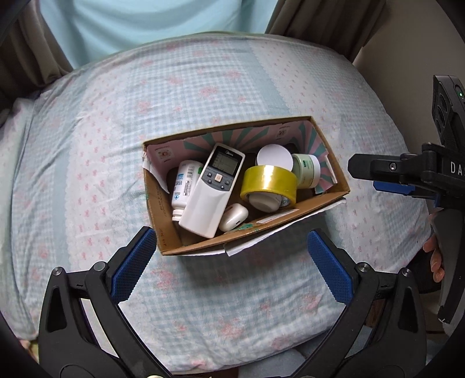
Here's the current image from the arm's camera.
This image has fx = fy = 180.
With the camera turned upside down around its lens axis, which side of the yellow tape roll would the white bottle at (184, 186) be on, left or right? right
In a left-right flipped copy of this picture, which side would the green-labelled jar be on relative to the white bottle at (184, 186), left or right? left
If the image were wrongly displayed as its mirror image, which way would one look from the white remote to find the green-labelled jar, right or left? left
